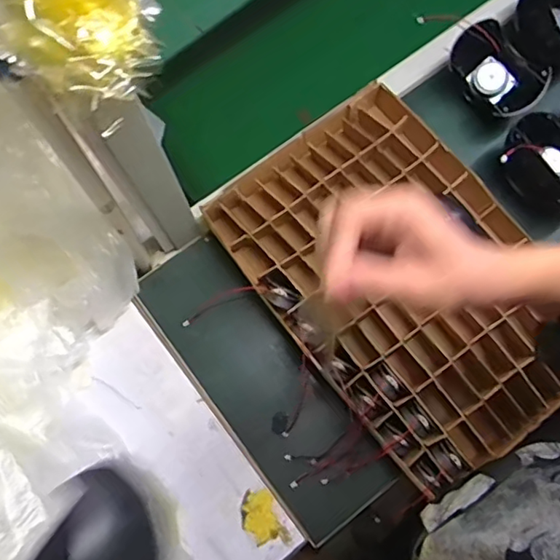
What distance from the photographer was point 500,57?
751 mm

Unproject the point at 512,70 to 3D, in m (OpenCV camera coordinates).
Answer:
(0.317, -0.286, 0.752)

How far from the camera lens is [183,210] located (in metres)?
0.65

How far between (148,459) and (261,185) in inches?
14.20

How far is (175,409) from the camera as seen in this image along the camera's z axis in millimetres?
685

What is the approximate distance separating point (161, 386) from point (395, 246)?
45.2 centimetres

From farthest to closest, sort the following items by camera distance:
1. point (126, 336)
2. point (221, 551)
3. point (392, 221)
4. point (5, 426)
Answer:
point (126, 336) → point (221, 551) → point (5, 426) → point (392, 221)

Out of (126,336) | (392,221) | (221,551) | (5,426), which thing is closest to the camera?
(392,221)

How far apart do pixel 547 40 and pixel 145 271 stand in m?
0.63

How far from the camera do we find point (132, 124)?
47.9 centimetres

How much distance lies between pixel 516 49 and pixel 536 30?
0.03 m

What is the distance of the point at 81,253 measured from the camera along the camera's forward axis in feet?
2.07

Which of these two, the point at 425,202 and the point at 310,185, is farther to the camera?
the point at 310,185

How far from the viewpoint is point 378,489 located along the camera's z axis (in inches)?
26.42

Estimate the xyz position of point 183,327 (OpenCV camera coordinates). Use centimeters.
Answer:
(-12.3, 6.0, 71.6)

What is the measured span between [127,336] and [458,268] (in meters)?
0.49

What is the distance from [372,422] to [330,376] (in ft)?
0.23

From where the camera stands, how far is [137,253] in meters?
0.73

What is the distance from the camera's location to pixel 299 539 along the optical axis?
64.6 centimetres

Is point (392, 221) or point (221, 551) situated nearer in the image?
point (392, 221)

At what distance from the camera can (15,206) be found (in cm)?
67.9

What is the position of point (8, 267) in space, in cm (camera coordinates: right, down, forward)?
(-31.5, -1.4, 65.5)

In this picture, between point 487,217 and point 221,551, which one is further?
point 487,217
